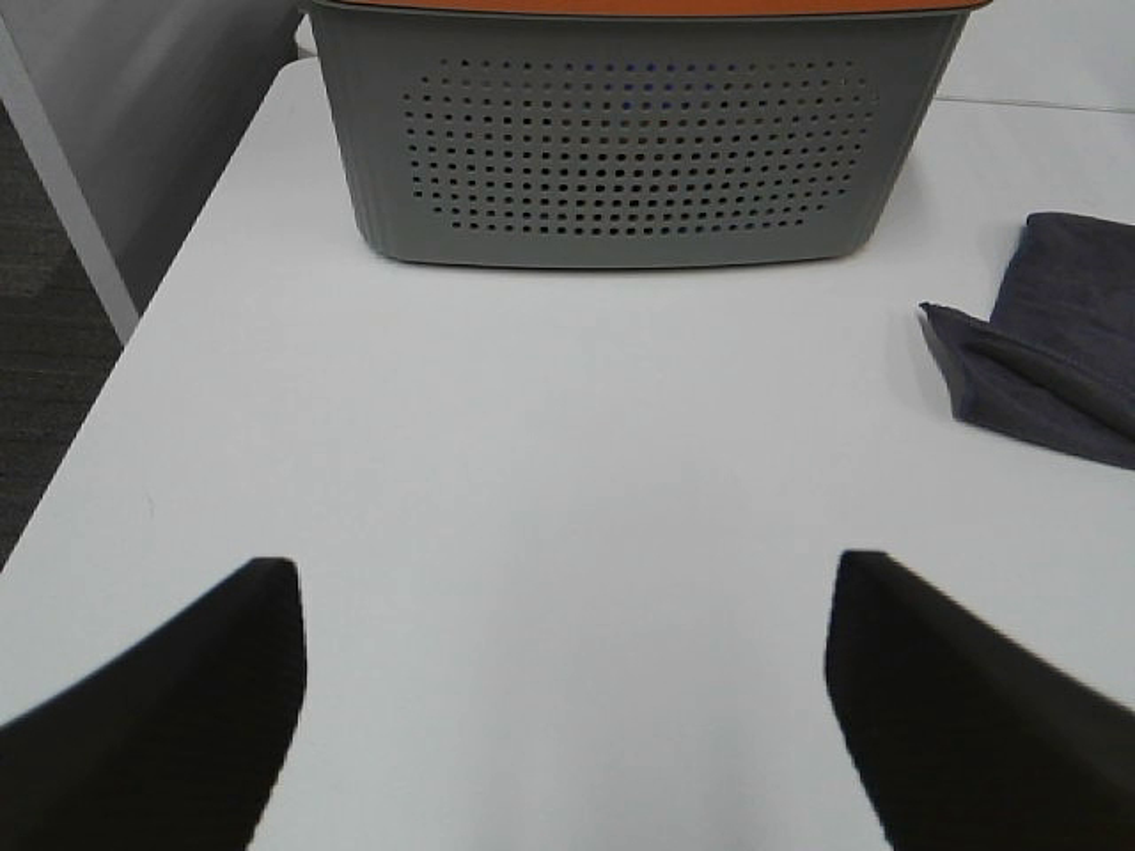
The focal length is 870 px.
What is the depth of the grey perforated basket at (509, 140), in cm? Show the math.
True size ≈ 31.9 cm
Opposite edges: (337, 132), (910, 140)
Size in the image = √((910 - 337)² + (140 - 132)²) = 573 px
Distance from the camera = focal length × true size / size in the image = 870 × 31.9 / 573 = 48.4 cm
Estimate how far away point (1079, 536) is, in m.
0.431
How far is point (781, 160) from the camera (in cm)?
48.9
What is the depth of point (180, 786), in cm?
8.5
